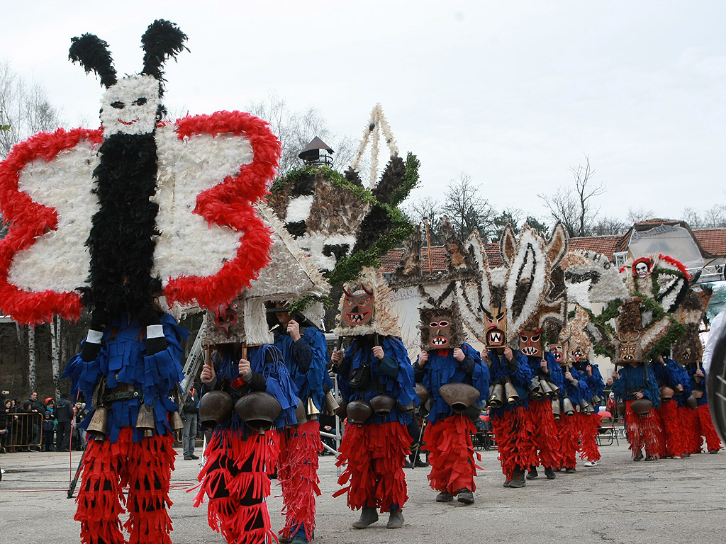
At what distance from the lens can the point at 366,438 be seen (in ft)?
21.7

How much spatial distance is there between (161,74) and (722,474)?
855cm

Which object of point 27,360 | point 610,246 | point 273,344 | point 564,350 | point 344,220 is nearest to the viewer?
point 273,344

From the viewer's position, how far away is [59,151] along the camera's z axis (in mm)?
5152

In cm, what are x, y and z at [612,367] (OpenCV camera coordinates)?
(1074, 411, 3309)

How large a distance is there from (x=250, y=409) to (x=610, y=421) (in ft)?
84.4

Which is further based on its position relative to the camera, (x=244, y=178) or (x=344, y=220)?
(x=344, y=220)

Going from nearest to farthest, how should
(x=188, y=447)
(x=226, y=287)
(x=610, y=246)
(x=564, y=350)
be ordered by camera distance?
(x=226, y=287)
(x=564, y=350)
(x=188, y=447)
(x=610, y=246)

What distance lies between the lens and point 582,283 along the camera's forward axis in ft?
41.2

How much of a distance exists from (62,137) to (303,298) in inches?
81.6

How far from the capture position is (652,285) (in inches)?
493

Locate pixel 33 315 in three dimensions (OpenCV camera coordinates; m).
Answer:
(-2.09, 0.28, 4.88)

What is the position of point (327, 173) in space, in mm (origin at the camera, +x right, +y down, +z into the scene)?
(-301, -826, 6461)

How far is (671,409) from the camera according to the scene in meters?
12.9

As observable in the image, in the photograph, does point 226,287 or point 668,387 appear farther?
point 668,387

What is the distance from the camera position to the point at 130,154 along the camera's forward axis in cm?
500

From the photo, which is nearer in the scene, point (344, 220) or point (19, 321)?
point (19, 321)

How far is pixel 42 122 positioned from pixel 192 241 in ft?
97.7

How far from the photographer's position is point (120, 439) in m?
4.69

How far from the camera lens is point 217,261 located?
4.69 meters

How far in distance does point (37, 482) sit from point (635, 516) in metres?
8.53

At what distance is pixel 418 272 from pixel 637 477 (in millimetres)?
4632

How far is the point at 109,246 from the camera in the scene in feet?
16.1
